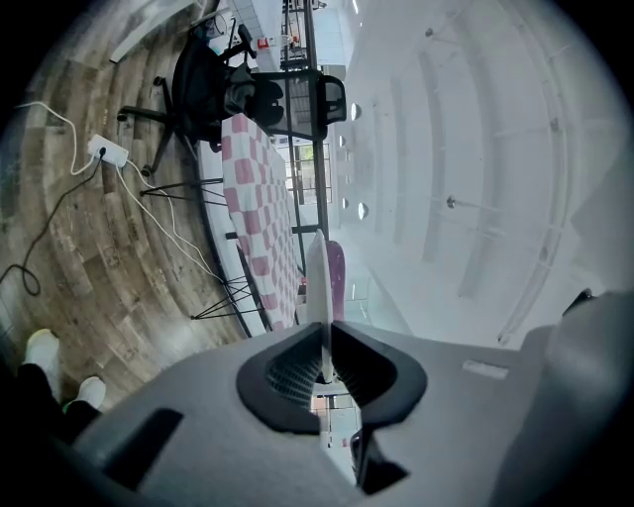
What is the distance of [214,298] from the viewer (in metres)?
1.191

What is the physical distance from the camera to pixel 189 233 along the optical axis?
0.963 m

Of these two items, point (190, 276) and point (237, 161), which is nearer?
point (237, 161)

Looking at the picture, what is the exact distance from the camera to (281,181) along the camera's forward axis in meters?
0.928

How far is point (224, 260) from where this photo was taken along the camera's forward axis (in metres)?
1.284

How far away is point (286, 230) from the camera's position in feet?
3.342

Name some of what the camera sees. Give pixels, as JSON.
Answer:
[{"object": "plate", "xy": [317, 282]}, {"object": "eggplant", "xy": [338, 272]}]

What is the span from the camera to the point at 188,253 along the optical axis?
95.2 cm

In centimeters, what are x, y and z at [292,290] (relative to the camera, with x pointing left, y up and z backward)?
(20.1, -29.0, -107.7)

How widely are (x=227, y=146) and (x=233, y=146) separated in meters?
0.023

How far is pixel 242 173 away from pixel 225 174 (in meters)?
0.064

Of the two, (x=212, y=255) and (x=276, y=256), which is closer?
(x=276, y=256)

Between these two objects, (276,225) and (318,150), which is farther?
(318,150)

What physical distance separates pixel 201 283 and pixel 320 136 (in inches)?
57.89

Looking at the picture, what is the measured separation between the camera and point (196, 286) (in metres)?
1.001

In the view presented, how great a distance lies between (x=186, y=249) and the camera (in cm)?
93.3

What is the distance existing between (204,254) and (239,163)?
1.052m

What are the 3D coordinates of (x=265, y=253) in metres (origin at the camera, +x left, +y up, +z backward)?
(0.225, -0.010, -0.604)
